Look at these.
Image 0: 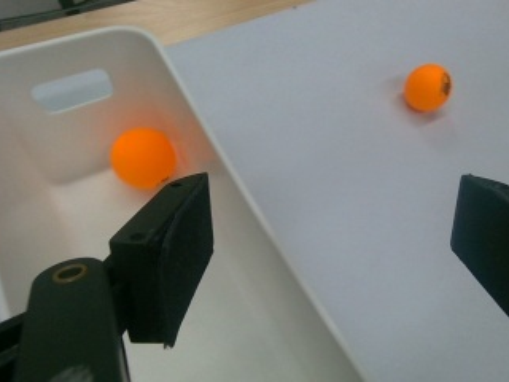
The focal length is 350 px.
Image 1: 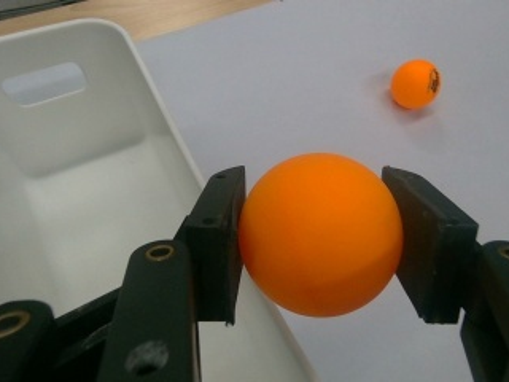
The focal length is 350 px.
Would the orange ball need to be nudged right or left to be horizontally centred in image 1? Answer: left
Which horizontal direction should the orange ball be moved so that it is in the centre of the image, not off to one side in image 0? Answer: right
